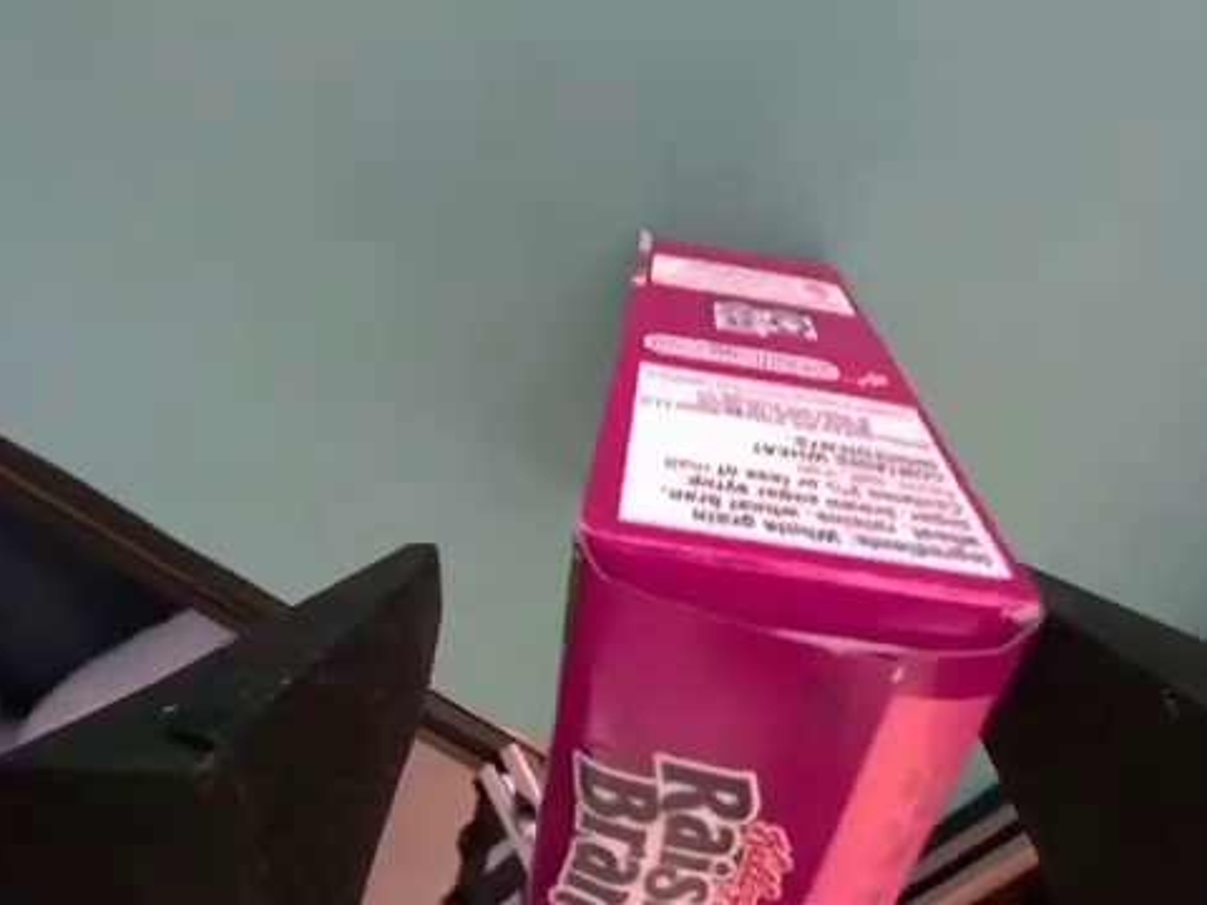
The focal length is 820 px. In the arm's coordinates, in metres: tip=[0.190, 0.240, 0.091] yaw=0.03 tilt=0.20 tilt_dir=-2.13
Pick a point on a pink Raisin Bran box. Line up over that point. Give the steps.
Pink Raisin Bran box: at (775, 592)
Where the gripper would land: (710, 591)
Offset right in the picture: about 0.005 m
Offset up in the picture: about 0.025 m
Picture right, in the arm's axes = (cos(yaw), sin(yaw)) = (cos(0.03), sin(0.03)) = (1.000, 0.030)
Picture up, in the arm's axes = (-sin(yaw), cos(yaw)) = (-0.030, 1.000)
Move = offset right * picture right + offset up * picture up = 0.005 * (1.000, 0.030) + 0.025 * (-0.030, 1.000) = (0.004, 0.025) m
Goal = tip + move = (0.190, 0.240) + (0.004, 0.025) = (0.194, 0.265) m
Distance to move = sqrt(0.004^2 + 0.025^2) = 0.025 m
Lined up to begin with (within 0.02 m)? 0.025 >= 0.02, so no
